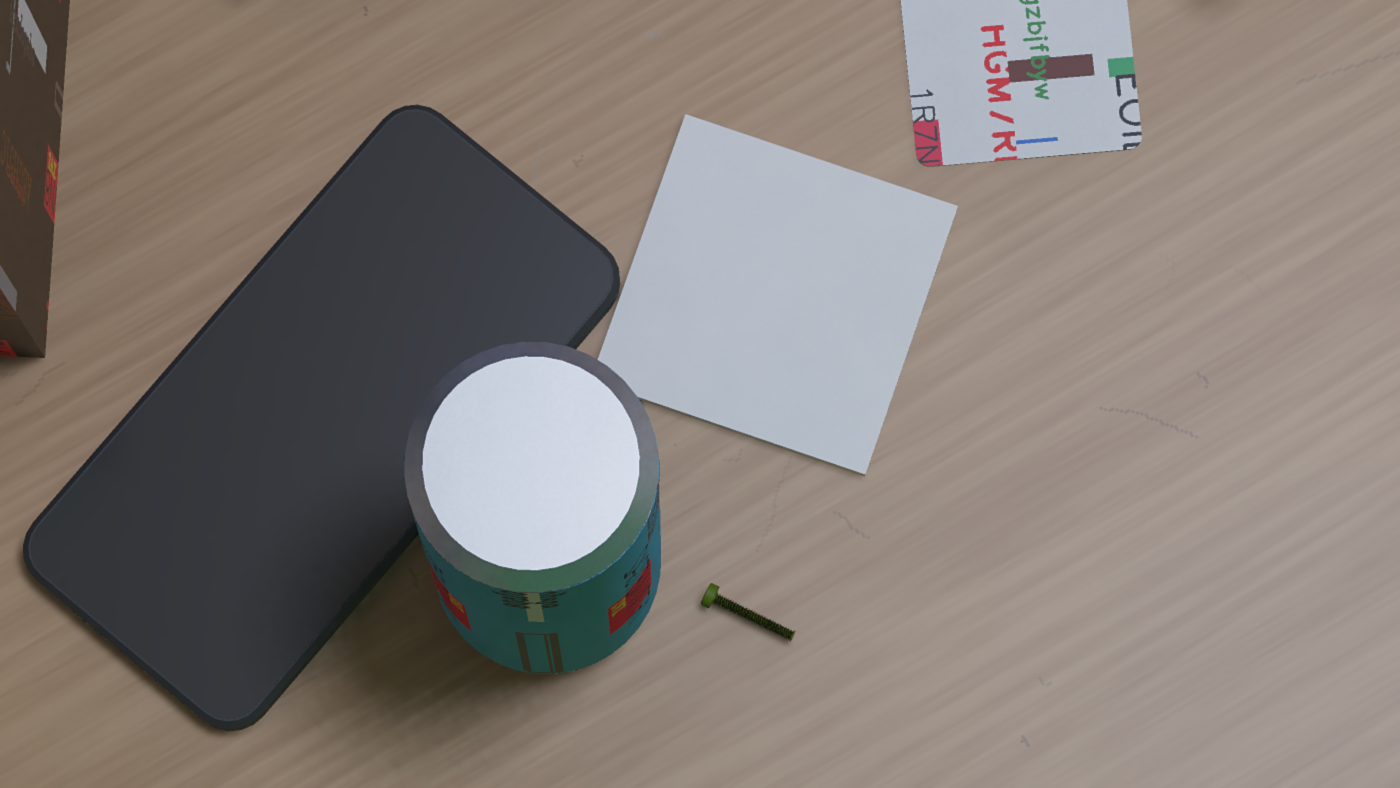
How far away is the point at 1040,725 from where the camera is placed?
1133mm

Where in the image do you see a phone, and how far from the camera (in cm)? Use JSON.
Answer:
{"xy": [309, 417], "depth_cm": 113.7}

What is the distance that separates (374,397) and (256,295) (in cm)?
3.7

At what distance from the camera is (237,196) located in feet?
3.792

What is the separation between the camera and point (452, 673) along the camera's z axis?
113.4 cm

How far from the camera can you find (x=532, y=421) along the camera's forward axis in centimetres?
100.9

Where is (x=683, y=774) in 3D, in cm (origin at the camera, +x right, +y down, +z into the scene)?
(-0.4, 8.8, 113.0)

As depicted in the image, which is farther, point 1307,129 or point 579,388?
point 1307,129

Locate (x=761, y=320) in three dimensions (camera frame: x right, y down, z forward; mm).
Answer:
(15, -17, 1148)

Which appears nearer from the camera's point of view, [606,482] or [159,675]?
[606,482]

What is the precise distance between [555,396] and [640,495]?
27 millimetres

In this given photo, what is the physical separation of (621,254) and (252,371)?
0.092 metres

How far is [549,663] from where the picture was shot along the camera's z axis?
111.2 cm

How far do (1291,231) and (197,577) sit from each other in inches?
10.67

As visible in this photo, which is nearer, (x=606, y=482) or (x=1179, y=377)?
(x=606, y=482)

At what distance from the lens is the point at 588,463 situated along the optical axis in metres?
1.008

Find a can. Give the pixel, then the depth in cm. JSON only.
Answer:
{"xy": [537, 505], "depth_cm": 100.6}

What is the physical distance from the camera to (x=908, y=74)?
1.162 meters

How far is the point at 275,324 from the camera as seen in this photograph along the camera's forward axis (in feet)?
3.745
